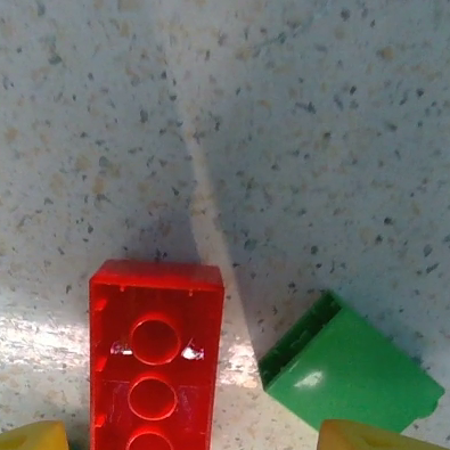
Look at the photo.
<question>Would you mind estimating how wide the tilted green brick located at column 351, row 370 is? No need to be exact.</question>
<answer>4 cm</answer>
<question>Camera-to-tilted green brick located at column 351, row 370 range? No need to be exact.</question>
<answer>12 cm</answer>
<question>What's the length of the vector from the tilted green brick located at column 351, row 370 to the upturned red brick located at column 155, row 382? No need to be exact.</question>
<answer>5 cm</answer>
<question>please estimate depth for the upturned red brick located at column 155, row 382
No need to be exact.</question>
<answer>11 cm</answer>
